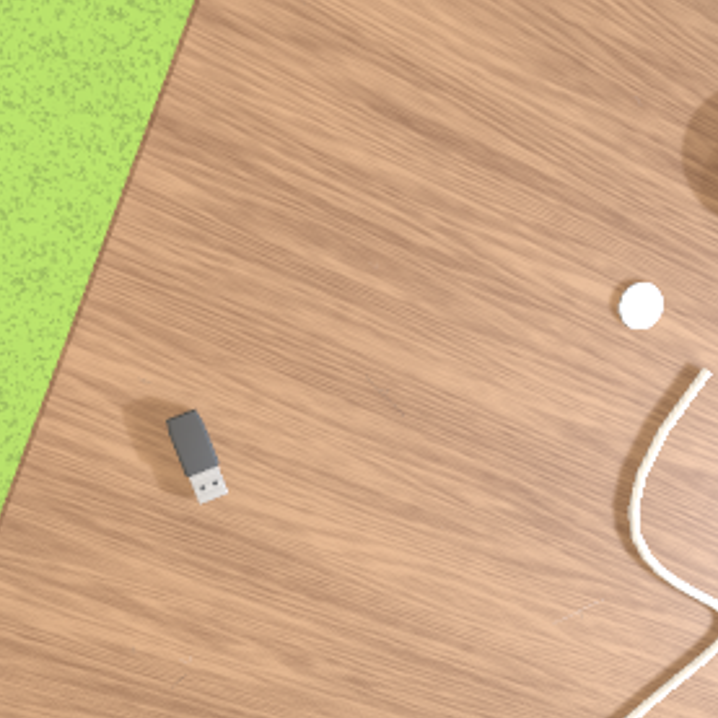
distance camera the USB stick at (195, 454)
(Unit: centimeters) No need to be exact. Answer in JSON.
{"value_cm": 35}
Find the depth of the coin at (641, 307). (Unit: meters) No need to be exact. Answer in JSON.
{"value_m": 0.40}
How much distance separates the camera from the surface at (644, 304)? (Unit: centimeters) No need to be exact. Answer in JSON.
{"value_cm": 40}
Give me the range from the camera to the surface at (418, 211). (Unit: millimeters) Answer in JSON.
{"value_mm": 370}
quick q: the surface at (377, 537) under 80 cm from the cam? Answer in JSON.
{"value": true}
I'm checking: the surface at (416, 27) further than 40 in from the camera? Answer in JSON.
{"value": false}
